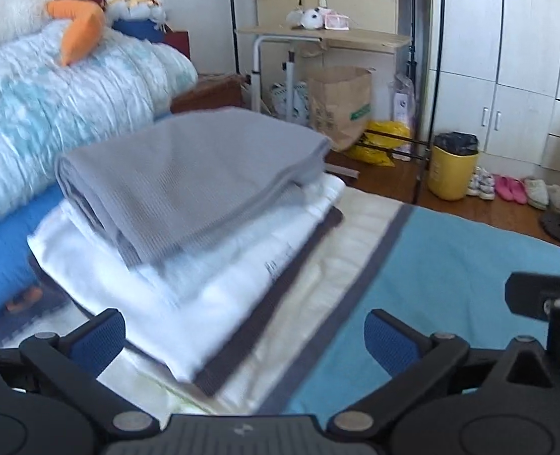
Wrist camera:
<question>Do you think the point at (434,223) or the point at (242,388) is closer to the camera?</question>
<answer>The point at (242,388)</answer>
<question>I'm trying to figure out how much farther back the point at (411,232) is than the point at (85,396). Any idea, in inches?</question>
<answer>22.1 in</answer>
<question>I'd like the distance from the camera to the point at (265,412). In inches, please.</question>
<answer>13.8 in</answer>
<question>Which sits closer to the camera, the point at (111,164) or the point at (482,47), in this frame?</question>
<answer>The point at (111,164)</answer>
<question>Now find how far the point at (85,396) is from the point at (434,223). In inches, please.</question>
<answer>26.3 in</answer>
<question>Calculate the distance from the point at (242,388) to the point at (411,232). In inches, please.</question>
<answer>16.0 in</answer>
